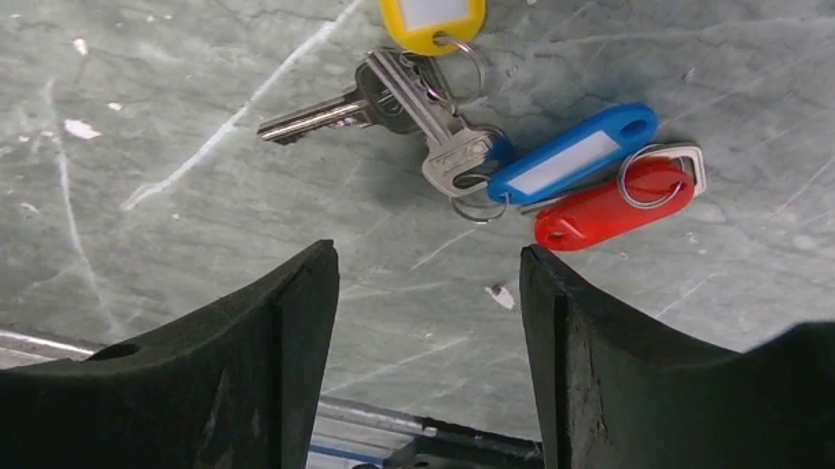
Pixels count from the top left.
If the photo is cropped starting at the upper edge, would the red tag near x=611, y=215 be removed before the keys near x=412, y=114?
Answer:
no
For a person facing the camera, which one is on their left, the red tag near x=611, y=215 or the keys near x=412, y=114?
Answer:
the red tag
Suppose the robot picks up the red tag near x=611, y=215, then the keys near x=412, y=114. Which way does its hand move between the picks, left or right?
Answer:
left
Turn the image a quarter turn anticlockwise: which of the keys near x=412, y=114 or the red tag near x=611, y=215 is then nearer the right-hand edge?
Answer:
the red tag
